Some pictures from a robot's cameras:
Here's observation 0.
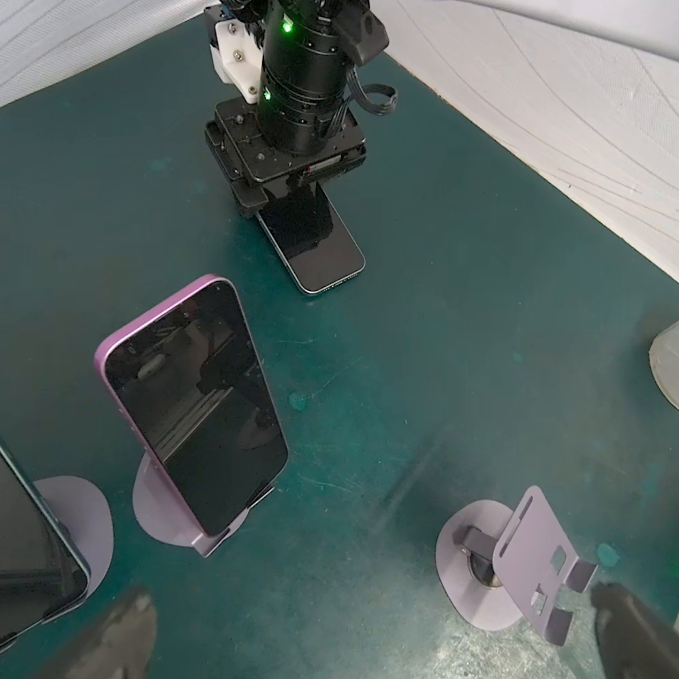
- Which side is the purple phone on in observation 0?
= left
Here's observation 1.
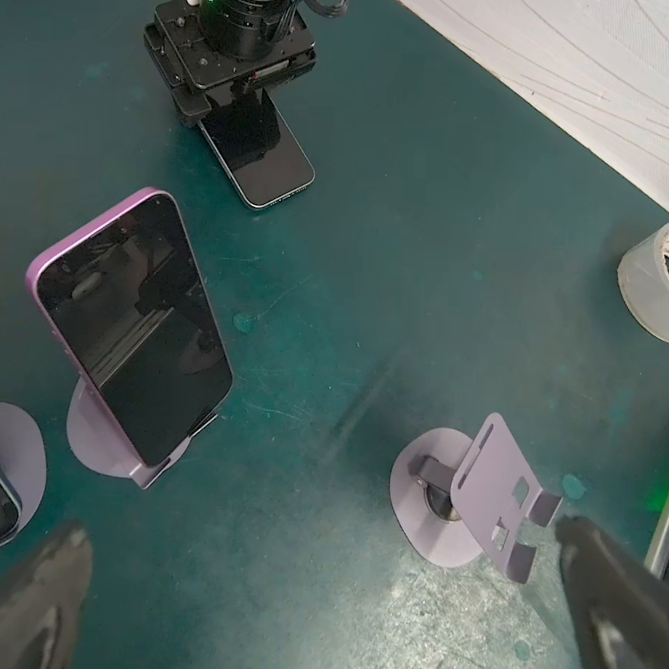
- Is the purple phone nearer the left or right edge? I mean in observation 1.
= left
